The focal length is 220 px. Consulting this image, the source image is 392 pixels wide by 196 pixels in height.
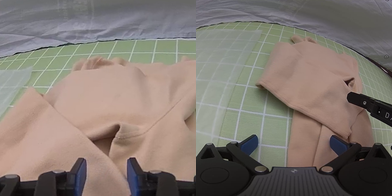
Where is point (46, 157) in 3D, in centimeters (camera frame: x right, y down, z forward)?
(-4.8, 5.4, 19.2)

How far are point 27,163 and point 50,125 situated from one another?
47 mm

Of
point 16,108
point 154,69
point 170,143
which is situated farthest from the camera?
point 154,69

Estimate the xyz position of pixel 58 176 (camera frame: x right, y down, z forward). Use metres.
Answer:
(-0.018, 0.035, 0.091)

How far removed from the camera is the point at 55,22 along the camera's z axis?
17.59 inches

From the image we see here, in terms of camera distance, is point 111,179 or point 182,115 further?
point 182,115

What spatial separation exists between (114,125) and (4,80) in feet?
0.96

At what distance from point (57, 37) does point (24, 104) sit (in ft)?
0.79

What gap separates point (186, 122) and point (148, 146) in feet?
0.20

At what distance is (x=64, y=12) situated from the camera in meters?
0.43

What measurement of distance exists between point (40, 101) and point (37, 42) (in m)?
0.26

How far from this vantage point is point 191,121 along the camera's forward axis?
21.4 cm

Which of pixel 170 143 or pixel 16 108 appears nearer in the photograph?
pixel 170 143

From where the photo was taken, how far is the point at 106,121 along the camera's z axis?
8.36 inches

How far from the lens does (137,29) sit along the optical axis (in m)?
0.40

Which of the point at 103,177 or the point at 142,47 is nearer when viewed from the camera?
the point at 103,177

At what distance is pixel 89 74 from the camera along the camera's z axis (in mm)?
285

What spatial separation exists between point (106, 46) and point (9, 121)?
23.4 centimetres

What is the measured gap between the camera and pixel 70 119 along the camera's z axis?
0.23 metres

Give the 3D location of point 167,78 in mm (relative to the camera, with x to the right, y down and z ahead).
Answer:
(84, -24, 252)

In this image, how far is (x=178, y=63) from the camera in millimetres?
284

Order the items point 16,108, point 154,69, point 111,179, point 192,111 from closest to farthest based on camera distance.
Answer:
point 111,179, point 192,111, point 16,108, point 154,69

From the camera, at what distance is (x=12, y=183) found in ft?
0.26
